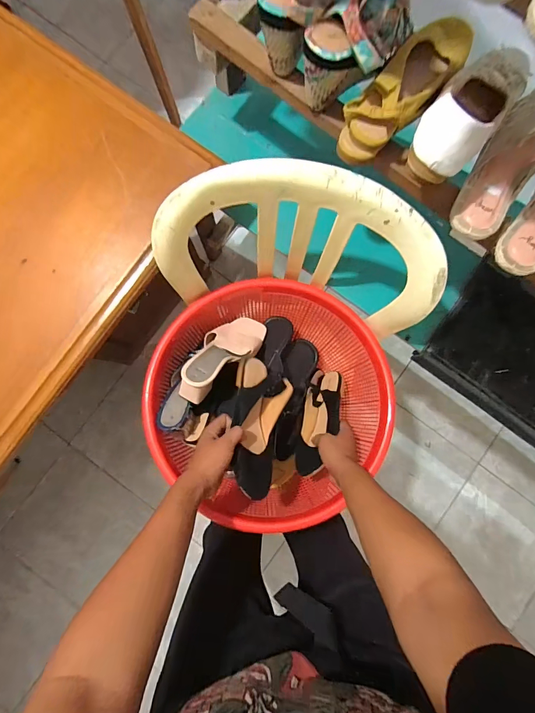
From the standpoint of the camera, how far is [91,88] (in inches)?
22.81

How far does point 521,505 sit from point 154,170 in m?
1.47

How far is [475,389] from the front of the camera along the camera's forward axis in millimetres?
681

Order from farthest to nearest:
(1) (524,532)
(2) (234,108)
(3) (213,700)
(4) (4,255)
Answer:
1. (1) (524,532)
2. (2) (234,108)
3. (4) (4,255)
4. (3) (213,700)

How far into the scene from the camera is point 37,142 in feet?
1.89

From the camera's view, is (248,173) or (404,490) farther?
(404,490)

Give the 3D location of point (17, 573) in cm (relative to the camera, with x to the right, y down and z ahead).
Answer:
(-83.6, 72.6, 121.6)

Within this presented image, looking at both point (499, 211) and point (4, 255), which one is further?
point (4, 255)

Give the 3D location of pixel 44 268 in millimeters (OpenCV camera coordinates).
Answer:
(-345, -136, 561)

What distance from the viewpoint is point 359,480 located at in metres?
0.55

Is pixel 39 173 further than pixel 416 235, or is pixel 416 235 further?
pixel 39 173

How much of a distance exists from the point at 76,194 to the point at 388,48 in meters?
0.49

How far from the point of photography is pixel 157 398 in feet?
2.21

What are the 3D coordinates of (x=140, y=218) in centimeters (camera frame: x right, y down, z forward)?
(-20.0, -21.7, 57.2)

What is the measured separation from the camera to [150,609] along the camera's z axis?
0.38m

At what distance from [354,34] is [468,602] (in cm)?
59.0

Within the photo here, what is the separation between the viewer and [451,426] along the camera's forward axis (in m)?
1.28

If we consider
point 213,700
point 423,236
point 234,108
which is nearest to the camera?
point 213,700

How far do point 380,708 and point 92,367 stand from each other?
1.19 metres

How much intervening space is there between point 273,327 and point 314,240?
0.811 ft

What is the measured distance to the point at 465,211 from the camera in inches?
19.31

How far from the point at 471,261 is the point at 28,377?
2.551ft

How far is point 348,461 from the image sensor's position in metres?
0.59
